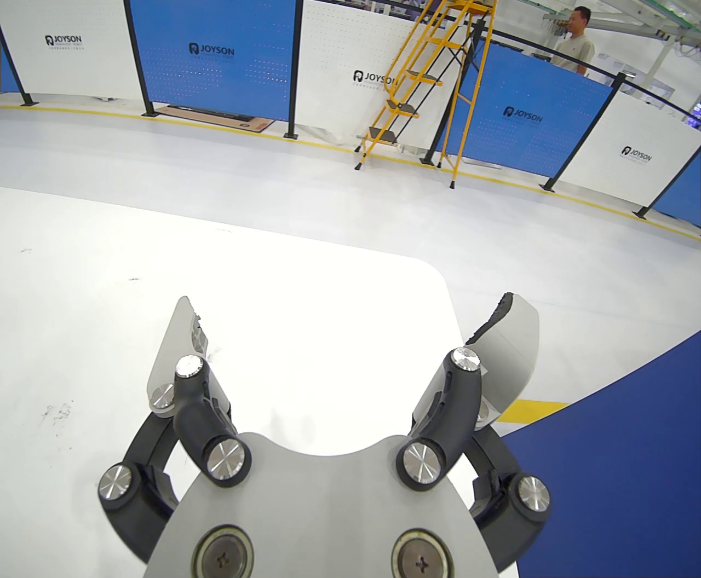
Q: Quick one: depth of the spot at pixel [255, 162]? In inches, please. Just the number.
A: 82.7
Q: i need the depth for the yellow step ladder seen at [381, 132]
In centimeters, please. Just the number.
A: 204.7
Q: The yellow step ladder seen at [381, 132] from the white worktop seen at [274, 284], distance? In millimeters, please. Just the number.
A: 2112
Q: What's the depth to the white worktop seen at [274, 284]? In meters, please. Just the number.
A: 0.359
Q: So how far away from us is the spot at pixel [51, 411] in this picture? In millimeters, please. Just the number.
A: 220
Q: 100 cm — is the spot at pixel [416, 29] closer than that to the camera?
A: no
